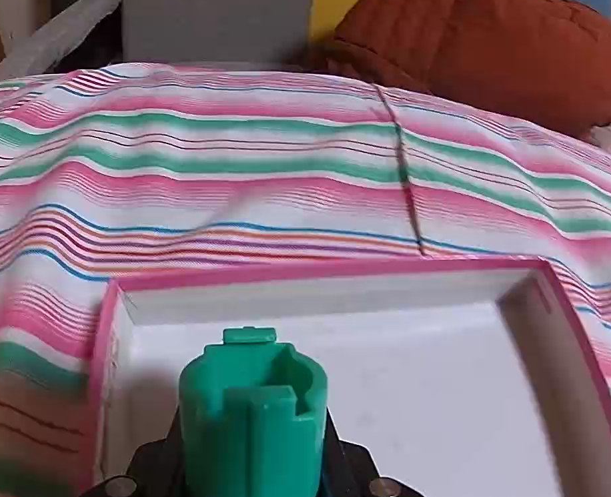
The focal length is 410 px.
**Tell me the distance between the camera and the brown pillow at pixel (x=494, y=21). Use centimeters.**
37.2

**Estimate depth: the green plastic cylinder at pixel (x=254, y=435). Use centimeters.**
6.3

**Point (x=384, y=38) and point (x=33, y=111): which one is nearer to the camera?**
point (x=33, y=111)

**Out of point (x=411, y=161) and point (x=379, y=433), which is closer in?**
point (x=379, y=433)

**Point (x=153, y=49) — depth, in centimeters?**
74.2

